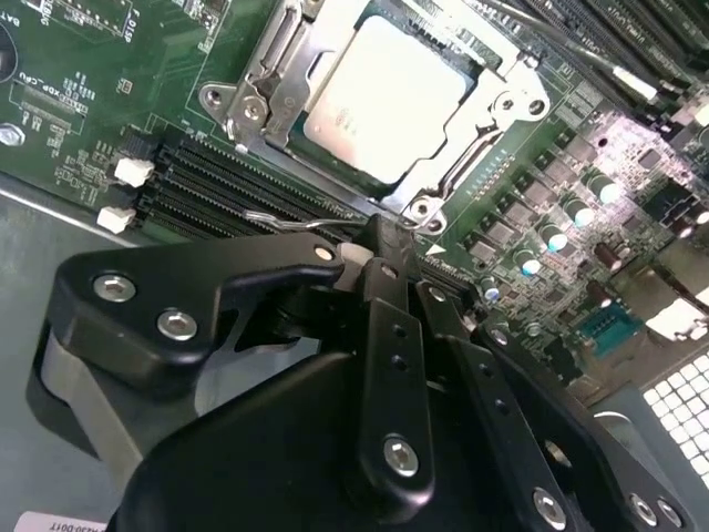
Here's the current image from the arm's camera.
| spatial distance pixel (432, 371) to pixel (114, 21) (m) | 0.136 |
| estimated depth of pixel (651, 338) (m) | 0.201 |
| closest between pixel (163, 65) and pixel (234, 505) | pixel (234, 505) |
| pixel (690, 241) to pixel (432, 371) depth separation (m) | 0.085 |
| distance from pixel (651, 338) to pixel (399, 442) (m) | 0.190 |
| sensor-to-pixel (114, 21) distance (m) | 0.130 |
